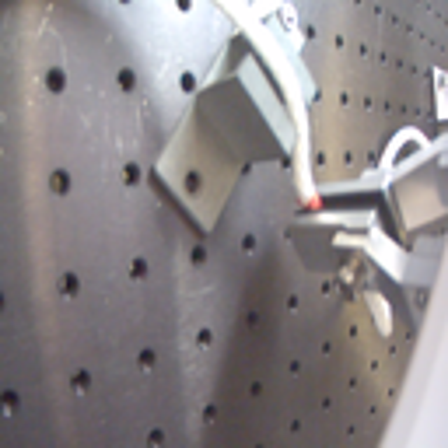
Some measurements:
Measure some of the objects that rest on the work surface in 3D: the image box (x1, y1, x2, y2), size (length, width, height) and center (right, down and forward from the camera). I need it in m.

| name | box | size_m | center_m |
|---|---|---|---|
| gray metal angle bracket | [154, 35, 294, 234] | [0.050, 0.029, 0.029] | [0.004, -0.024, 0.129] |

